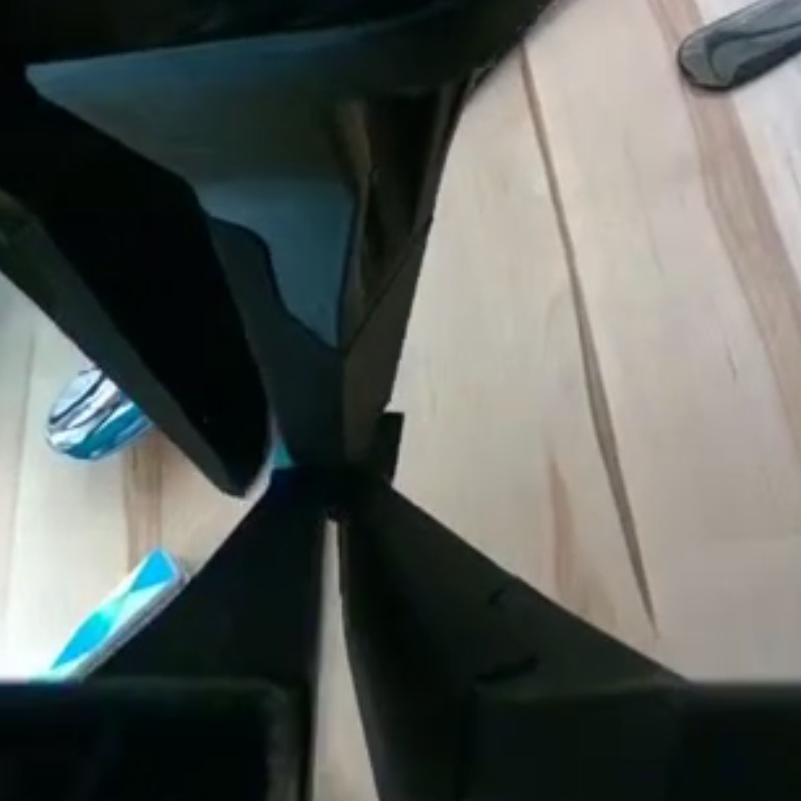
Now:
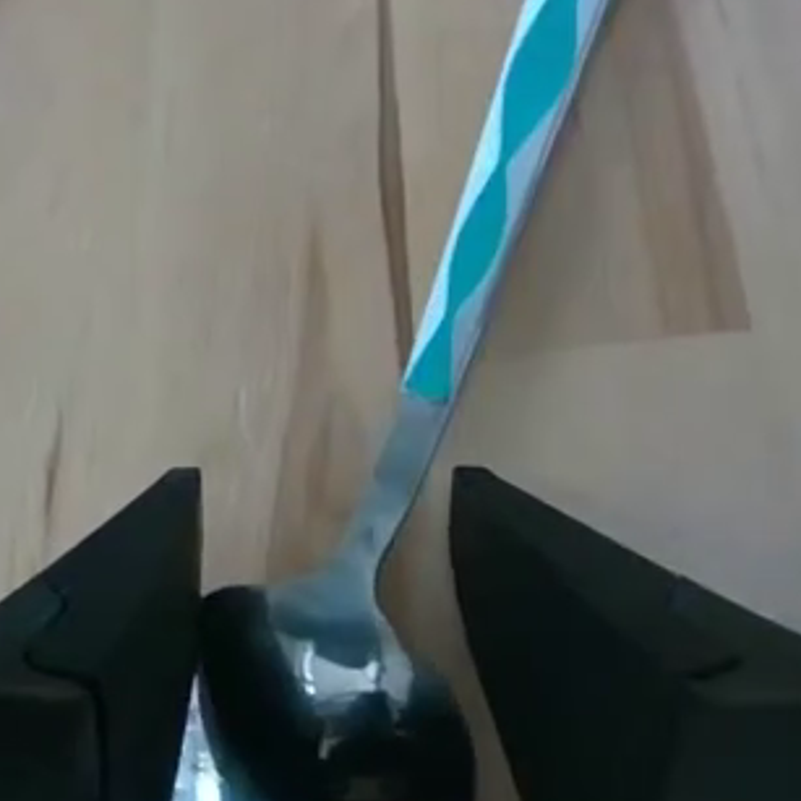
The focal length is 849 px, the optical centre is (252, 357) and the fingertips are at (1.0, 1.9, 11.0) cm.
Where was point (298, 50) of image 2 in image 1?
[517, 328]
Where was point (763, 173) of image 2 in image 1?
out of view
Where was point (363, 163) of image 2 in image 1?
[581, 411]
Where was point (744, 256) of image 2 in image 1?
out of view
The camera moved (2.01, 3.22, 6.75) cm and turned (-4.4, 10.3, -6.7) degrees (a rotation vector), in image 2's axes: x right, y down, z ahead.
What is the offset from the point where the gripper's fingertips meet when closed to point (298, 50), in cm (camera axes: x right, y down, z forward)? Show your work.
Match in image 1: (517, 328)
Lens distortion: small
With the camera's turn undone = (517, 328) rotated by (4.4, -10.3, 6.7) degrees = (363, 286)
Shift in y = 286 − 50 = 236 px
Pixels from centre = 286 − 357 = -71 px
Depth = (focal length × move down − pixels from centre × move ahead) ÷ shift = (849 × 3.22 − (-71) × 6.75) ÷ 236 = (2733.78 − (-479.25)) ÷ 236 = 3213.03 ÷ 236 = 13.6 cm
Right of the camera = (x − centre x) × depth ÷ focal length = (298 − 252) × 13.6 ÷ 849 = 0.7 cm
Down from the camera = (y − centre y) × depth ÷ focal length = (50 − 357) × 13.6 ÷ 849 = -4.9 cm
From the fingertips = (right, down, depth) − fingertips = (0.7, -4.9, 13.6) − (1.0, 1.9, 11.0) = (-0.3, -6.8, 2.6) cm
Between the fingers? no
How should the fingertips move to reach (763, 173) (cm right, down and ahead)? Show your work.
Match in image 1: out of view, so can't triangulate
Depth ≈ 11.2 cm
Right of the camera = (x − centre x) × depth ÷ focal length = (763 − 252) × 11.2 ÷ 849 = 6.7 cm
Down from the camera = (y − centre y) × depth ÷ focal length = (173 − 357) × 11.2 ÷ 849 = -2.4 cm
From the fingertips = (right, down, depth) − fingertips = (6.7, -2.4, 11.2) − (1.0, 1.9, 11.0) = (5.7, -4.3, 0.2) cm
Between the fingers? no
